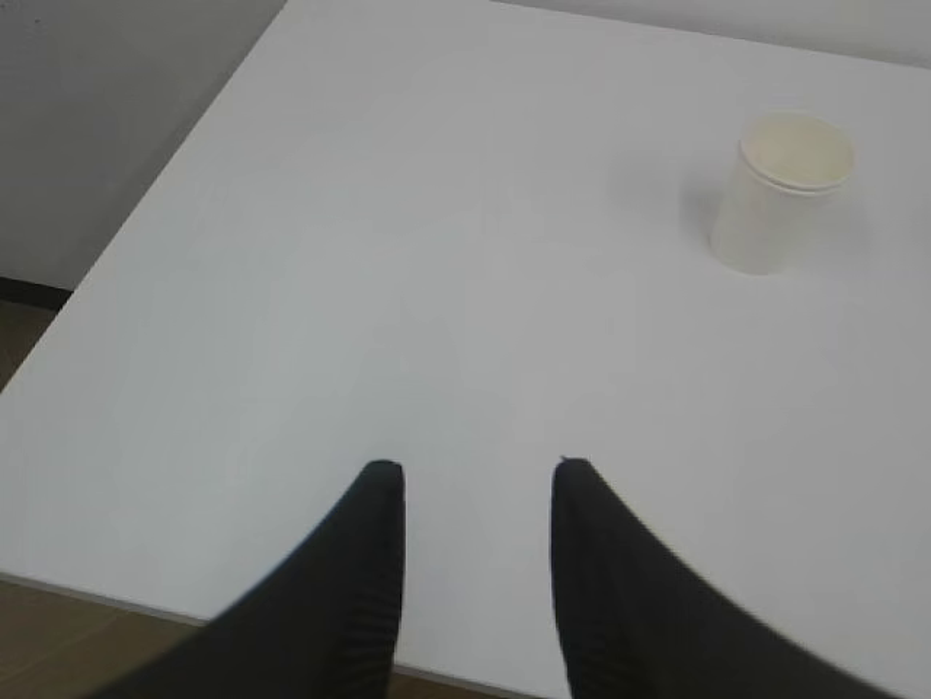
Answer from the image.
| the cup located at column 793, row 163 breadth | 6 cm |
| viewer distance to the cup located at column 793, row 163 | 47 cm |
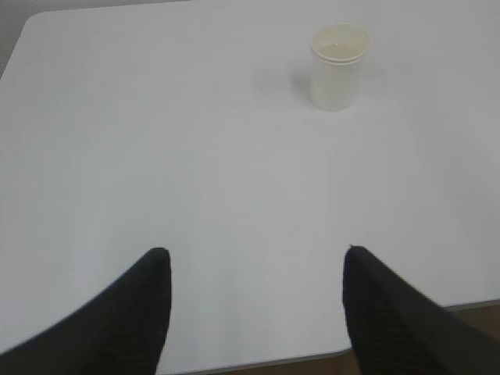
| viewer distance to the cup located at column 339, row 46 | 46 cm |
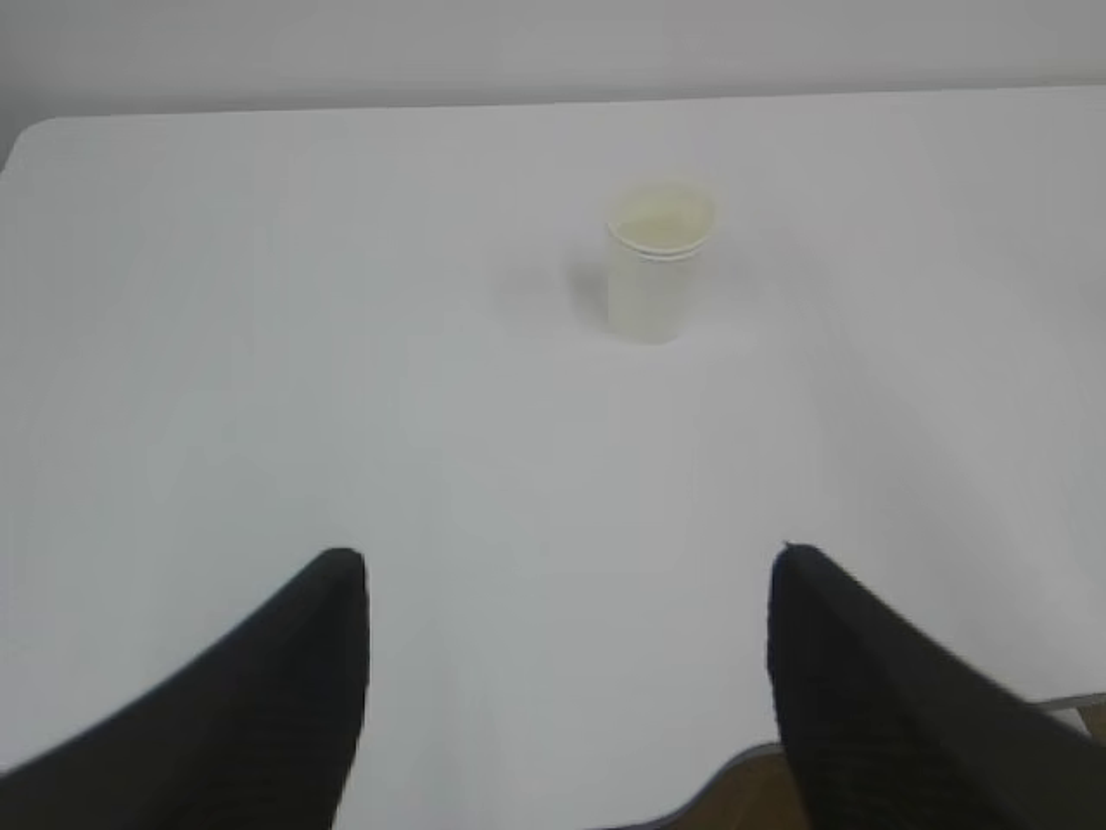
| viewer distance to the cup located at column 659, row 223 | 53 cm |
